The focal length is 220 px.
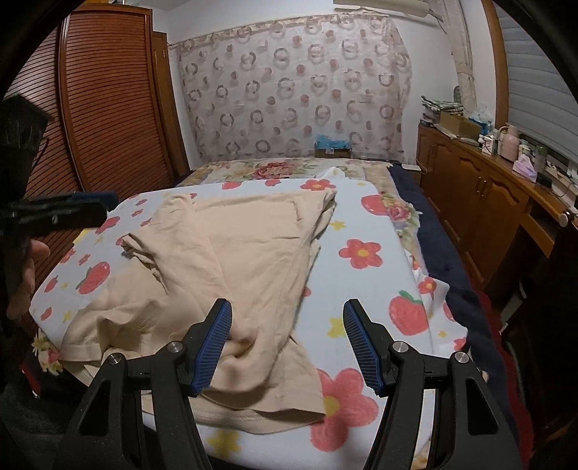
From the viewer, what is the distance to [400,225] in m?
0.761

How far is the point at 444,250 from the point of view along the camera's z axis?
62.7 cm

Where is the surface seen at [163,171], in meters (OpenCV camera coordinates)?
(-0.830, -0.504, 1.269)

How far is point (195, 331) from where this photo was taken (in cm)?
8.6

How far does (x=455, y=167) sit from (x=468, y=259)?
0.609 metres

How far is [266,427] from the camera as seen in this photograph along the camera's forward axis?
13.0 centimetres

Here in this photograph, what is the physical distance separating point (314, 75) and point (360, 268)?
2.016 m

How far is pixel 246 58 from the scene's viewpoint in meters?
1.497

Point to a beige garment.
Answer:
(231, 260)

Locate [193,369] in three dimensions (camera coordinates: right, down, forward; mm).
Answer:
(-33, 44, 65)

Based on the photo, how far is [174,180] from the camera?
1388 millimetres

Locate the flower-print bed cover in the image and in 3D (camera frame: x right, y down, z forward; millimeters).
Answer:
(361, 253), at (99, 9, 283)

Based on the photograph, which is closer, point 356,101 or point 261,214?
point 261,214

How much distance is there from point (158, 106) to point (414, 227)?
5.259 feet

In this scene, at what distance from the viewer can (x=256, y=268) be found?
254 mm

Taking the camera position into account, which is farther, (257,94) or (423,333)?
(257,94)

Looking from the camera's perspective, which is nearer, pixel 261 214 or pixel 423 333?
pixel 423 333

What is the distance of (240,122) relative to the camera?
6.294 feet

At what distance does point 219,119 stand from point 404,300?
2.311m
